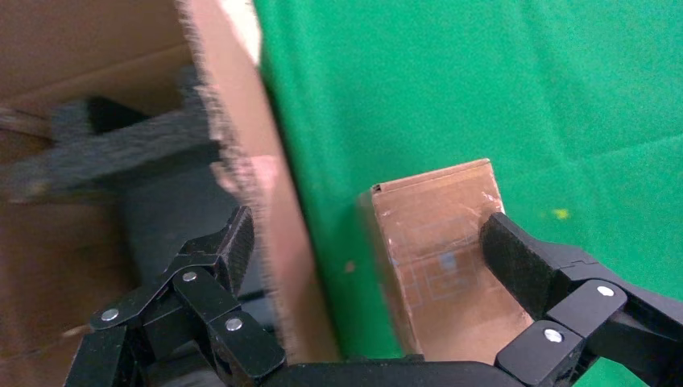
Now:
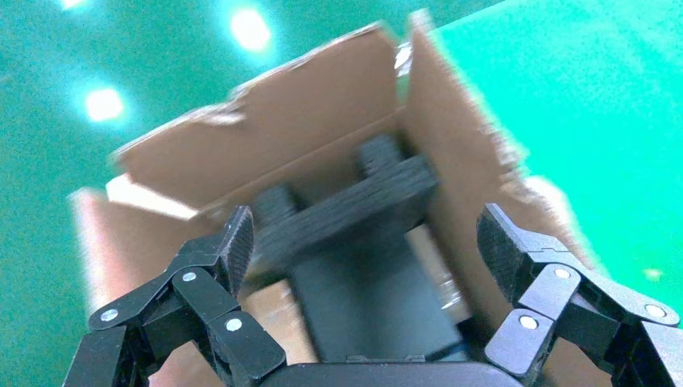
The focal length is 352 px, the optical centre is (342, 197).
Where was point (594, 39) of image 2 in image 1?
out of view
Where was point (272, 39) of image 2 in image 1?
out of view
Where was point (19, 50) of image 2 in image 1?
out of view
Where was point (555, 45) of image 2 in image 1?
out of view
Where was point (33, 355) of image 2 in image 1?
out of view
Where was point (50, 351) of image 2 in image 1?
out of view
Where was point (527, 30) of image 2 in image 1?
out of view
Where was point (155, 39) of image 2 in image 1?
out of view
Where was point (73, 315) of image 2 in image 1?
out of view
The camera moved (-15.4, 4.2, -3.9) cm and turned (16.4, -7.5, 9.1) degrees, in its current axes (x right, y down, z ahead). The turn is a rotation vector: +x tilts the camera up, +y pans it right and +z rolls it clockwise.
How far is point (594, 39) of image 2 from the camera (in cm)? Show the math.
Same point in image 1: out of view, so can't triangulate
Depth by eye ≈ 43.1 cm
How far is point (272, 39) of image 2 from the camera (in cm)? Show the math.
Same point in image 1: out of view, so can't triangulate
Depth by eye ≈ 48.1 cm
